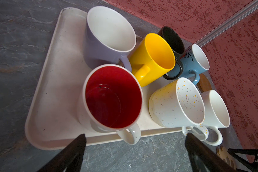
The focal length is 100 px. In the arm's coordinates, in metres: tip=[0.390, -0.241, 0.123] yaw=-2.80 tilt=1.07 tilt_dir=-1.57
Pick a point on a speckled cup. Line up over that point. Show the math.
Speckled cup: at (176, 101)
Where the gripper would land: (103, 141)
Offset right in the picture ~ 0.097 m
Offset up in the picture ~ 0.056 m
Picture right, in the arm's axes = (cos(yaw), sin(yaw)) = (cos(-2.80), sin(-2.80)) = (-0.942, -0.335)
Picture up, in the arm's axes = (-sin(yaw), cos(yaw)) = (0.335, -0.942)
Move = offset right * picture right + offset up * picture up = 0.097 * (-0.942, -0.335) + 0.056 * (0.335, -0.942) = (-0.073, -0.085) m
Target = tip + move = (0.390, -0.241) + (-0.073, -0.085) = (0.317, -0.326) m
Length of the move = sqrt((-0.073)**2 + (-0.085)**2) = 0.112 m
Lined up already (within 0.02 m)? 0.112 >= 0.02, so no
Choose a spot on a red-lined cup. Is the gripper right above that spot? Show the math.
Red-lined cup: at (113, 96)
Where the gripper would land: (103, 141)
Offset right in the picture ~ 0.008 m
Offset up in the picture ~ 0.074 m
Picture right, in the arm's axes = (cos(yaw), sin(yaw)) = (cos(-2.80), sin(-2.80)) = (-0.942, -0.335)
Picture up, in the arm's axes = (-sin(yaw), cos(yaw)) = (0.335, -0.942)
Move = offset right * picture right + offset up * picture up = 0.008 * (-0.942, -0.335) + 0.074 * (0.335, -0.942) = (0.017, -0.072) m
Target = tip + move = (0.390, -0.241) + (0.017, -0.072) = (0.407, -0.313) m
Length of the move = sqrt(0.017**2 + (-0.072)**2) = 0.074 m
Lined up (within 0.02 m)? 0.074 >= 0.02, so no
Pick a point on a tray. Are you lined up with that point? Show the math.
Tray: at (55, 101)
Where the gripper would land: (103, 141)
Offset right in the picture ~ -0.082 m
Offset up in the picture ~ 0.053 m
Picture right, in the arm's axes = (cos(yaw), sin(yaw)) = (cos(-2.80), sin(-2.80)) = (-0.942, -0.335)
Picture up, in the arm's axes = (-sin(yaw), cos(yaw)) = (0.335, -0.942)
Move = offset right * picture right + offset up * picture up = -0.082 * (-0.942, -0.335) + 0.053 * (0.335, -0.942) = (0.095, -0.022) m
Target = tip + move = (0.390, -0.241) + (0.095, -0.022) = (0.485, -0.263) m
Length of the move = sqrt(0.095**2 + (-0.022)**2) = 0.098 m
Lined up (within 0.02 m)? 0.098 >= 0.02, so no
